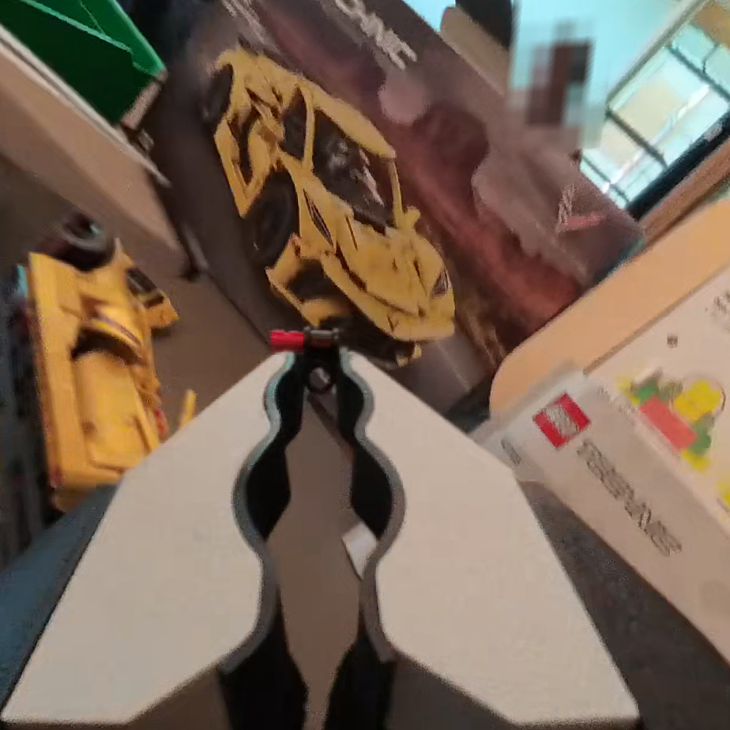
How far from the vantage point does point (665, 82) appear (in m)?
4.003

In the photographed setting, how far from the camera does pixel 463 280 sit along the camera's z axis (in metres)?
0.488

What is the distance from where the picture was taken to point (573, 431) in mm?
378

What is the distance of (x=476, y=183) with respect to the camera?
0.481 metres

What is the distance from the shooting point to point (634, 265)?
1.466ft

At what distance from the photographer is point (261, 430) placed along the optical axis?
0.105 m

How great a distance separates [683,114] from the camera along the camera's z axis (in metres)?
3.993

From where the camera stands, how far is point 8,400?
0.713 ft
